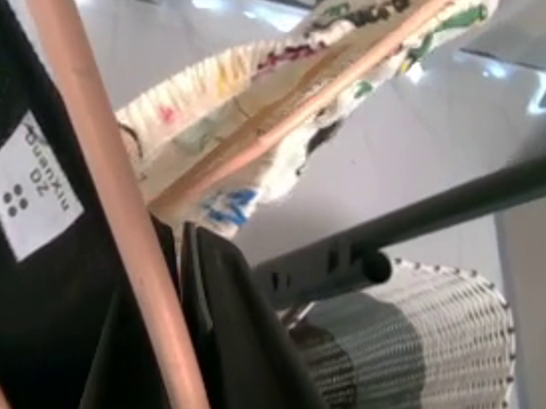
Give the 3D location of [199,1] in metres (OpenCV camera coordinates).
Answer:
(-0.155, -0.417, 1.376)

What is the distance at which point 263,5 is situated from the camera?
4.767 feet

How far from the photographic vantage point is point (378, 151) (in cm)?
150.0

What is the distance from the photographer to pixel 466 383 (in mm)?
935

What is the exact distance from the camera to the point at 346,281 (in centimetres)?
47.9

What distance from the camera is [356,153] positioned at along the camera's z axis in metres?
1.469

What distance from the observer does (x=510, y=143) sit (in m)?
1.692

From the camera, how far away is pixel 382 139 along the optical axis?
1.515 metres

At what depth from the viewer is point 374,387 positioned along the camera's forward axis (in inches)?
42.50

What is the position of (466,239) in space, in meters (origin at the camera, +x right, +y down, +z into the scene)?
(0.410, 0.082, 1.548)

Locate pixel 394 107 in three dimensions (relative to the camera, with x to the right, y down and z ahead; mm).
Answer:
(255, -210, 1554)

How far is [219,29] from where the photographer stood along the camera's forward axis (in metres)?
1.385

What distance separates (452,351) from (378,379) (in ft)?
0.471
